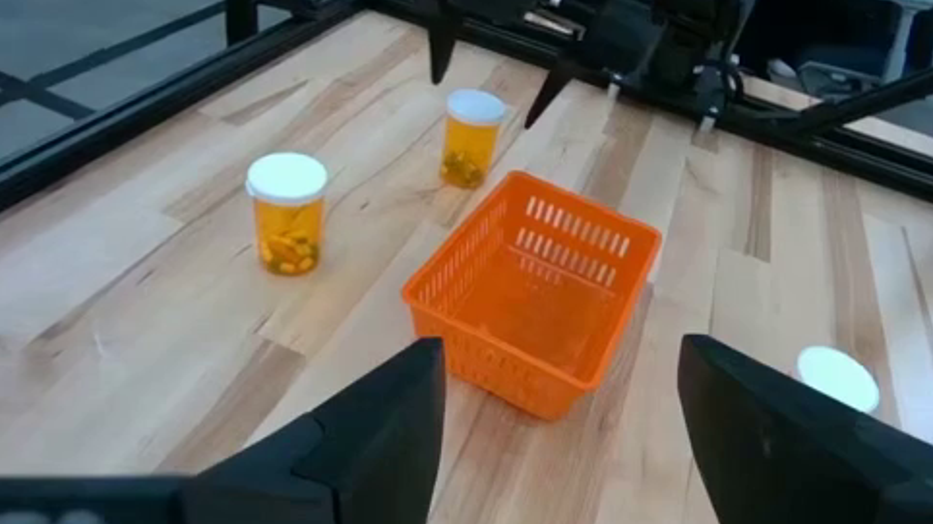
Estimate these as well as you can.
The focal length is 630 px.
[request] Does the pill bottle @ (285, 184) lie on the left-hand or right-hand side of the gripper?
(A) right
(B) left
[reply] (B)
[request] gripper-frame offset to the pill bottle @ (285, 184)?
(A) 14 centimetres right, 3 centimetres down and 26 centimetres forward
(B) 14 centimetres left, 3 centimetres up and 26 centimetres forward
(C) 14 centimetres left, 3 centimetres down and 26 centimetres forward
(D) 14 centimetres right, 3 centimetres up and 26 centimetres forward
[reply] (C)
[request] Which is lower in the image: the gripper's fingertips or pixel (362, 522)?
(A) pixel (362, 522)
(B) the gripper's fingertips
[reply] (A)
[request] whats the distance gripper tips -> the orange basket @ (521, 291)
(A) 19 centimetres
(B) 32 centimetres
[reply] (B)
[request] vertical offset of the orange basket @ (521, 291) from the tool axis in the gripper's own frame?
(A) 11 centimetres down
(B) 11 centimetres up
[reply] (A)
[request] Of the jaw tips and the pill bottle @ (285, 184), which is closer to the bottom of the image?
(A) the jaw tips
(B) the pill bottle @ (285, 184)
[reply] (A)
